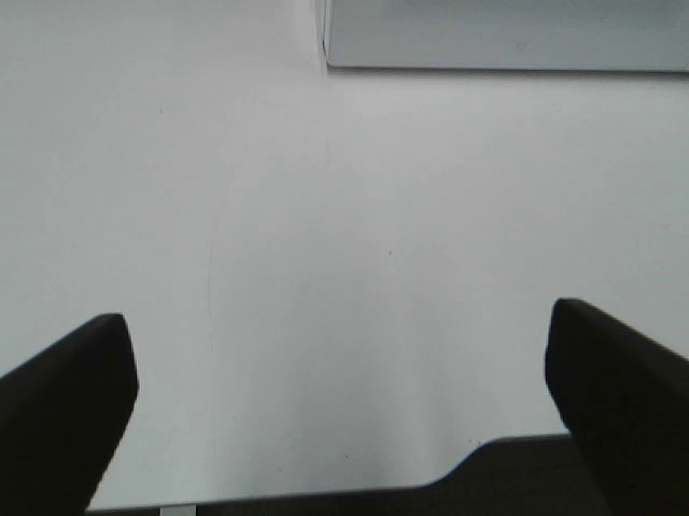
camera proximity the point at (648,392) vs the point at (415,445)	The point at (648,392).
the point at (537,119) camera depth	48.9cm.
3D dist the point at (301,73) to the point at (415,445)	33.5cm.
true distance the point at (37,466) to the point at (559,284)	38.2cm.
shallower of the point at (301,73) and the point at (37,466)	The point at (37,466).
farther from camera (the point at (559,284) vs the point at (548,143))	The point at (548,143).
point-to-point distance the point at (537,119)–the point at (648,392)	44.1cm.
